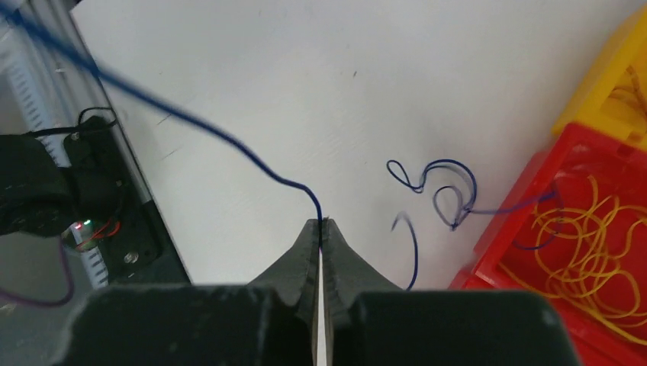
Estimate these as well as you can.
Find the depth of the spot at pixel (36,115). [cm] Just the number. 44.6
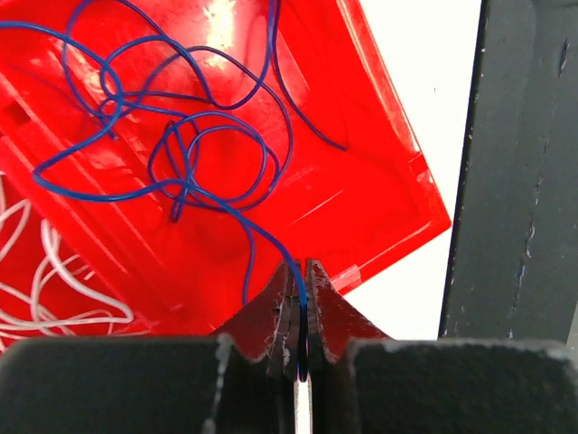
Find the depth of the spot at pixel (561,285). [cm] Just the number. 31.0
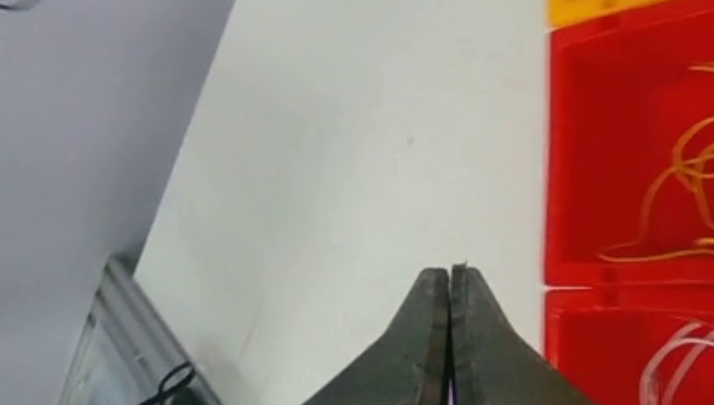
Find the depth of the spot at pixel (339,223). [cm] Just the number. 59.2
